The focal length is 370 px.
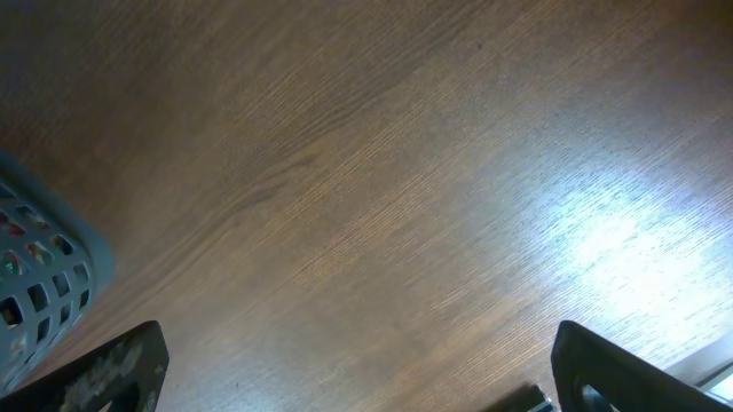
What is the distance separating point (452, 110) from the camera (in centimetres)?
31.7

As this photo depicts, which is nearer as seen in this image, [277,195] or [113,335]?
[277,195]

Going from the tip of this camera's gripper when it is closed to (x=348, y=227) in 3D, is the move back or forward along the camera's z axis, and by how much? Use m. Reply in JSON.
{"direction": "forward", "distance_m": 0.253}

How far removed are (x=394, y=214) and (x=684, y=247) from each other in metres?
0.265

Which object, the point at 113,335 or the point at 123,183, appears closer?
the point at 123,183

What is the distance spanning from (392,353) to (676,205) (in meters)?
0.294

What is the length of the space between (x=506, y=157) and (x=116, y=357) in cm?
31.3

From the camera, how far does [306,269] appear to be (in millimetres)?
360

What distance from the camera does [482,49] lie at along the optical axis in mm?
304

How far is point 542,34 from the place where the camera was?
0.299m

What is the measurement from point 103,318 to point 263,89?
295 millimetres

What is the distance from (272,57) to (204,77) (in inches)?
2.48

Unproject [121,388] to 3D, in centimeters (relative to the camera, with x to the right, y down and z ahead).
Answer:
(-5.0, 3.8, 7.6)

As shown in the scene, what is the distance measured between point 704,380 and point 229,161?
513mm

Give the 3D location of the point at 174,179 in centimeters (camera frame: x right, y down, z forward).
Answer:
(-17.7, -2.4, 34.7)

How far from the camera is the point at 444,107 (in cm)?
31.7

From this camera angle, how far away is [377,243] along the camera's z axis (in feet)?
1.146

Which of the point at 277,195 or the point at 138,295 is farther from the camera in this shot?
the point at 138,295

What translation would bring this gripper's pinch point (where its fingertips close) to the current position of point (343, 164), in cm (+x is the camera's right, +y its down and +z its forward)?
(-1.8, -7.1, 23.9)

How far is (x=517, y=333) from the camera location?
363 mm

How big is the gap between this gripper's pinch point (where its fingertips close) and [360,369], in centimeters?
31.8

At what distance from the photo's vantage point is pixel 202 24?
1.030 feet

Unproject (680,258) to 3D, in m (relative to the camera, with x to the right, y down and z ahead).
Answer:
(0.291, 0.049, 0.337)

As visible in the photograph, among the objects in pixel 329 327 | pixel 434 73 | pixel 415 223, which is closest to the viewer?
pixel 434 73

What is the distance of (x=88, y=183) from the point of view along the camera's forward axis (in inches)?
13.91

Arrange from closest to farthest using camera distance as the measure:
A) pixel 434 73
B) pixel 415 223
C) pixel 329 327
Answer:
pixel 434 73 → pixel 415 223 → pixel 329 327

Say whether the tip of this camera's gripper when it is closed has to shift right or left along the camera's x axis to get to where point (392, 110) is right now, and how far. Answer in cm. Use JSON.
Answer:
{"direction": "right", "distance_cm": 2.5}
